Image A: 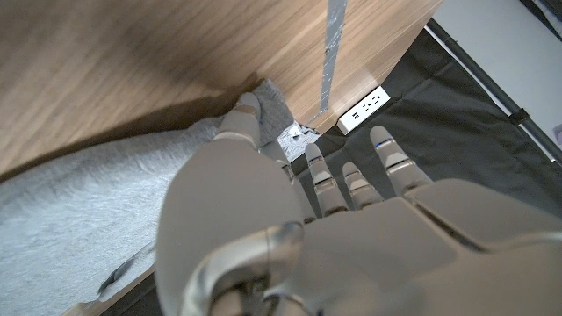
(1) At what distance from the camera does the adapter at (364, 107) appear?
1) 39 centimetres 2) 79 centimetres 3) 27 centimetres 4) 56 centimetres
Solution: 4
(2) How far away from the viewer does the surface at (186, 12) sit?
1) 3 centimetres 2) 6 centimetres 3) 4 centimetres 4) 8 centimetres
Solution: 4
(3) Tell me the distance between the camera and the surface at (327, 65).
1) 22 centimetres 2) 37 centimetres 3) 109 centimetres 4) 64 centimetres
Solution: 1
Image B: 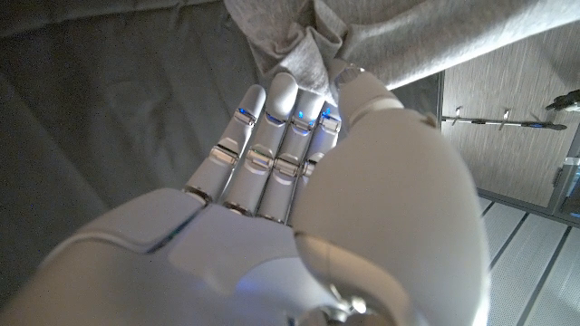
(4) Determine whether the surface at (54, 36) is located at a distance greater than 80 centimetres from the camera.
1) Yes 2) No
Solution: 2
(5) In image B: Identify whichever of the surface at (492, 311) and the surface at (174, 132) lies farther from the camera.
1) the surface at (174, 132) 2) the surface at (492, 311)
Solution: 2
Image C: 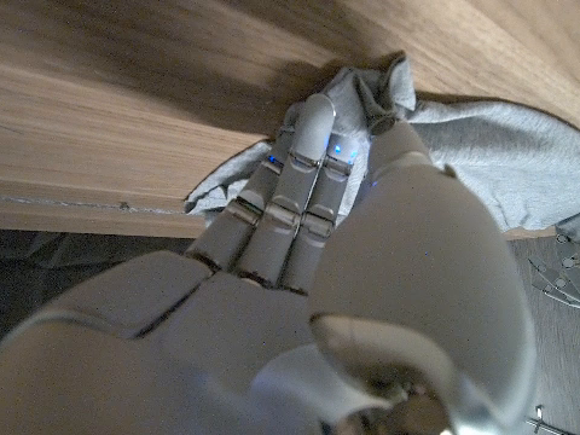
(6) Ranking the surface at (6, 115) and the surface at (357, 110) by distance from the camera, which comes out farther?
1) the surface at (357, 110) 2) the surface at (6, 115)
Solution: 2
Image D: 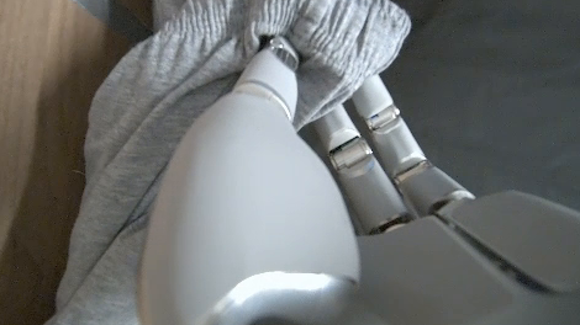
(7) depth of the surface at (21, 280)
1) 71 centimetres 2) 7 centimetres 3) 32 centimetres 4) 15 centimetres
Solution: 4
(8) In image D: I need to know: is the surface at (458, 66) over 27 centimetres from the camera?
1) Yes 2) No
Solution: 1
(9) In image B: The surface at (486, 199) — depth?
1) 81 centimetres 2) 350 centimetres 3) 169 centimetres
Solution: 3
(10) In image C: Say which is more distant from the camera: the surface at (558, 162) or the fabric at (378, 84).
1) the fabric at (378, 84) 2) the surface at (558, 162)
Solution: 2
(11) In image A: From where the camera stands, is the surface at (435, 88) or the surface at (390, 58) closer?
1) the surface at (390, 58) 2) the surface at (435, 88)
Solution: 1
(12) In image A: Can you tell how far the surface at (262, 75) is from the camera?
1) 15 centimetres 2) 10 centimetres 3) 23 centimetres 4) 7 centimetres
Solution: 1
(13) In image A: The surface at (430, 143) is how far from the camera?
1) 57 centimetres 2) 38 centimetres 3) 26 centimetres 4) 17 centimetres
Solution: 1
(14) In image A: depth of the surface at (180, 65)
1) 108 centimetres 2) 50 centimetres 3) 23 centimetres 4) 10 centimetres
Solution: 4
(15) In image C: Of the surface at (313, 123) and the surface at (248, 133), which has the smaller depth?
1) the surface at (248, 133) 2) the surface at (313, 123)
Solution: 2
